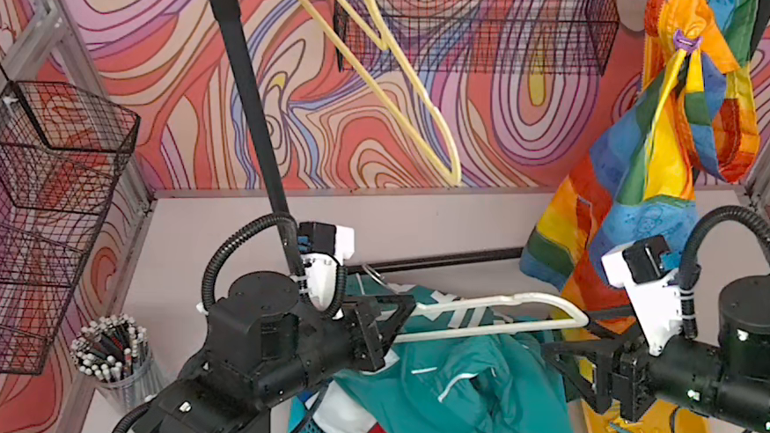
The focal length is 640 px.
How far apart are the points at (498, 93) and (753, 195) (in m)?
0.556
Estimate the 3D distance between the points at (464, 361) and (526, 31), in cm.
57.3
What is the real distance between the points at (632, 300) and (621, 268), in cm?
2.8
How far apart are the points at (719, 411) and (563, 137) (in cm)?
74.2
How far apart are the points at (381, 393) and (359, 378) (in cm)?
3.4
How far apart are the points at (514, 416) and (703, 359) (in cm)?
30.3
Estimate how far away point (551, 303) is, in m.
0.602
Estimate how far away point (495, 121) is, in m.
1.153
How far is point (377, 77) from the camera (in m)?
1.081
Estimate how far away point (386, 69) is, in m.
1.077
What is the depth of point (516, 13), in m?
1.000
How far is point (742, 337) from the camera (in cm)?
45.2
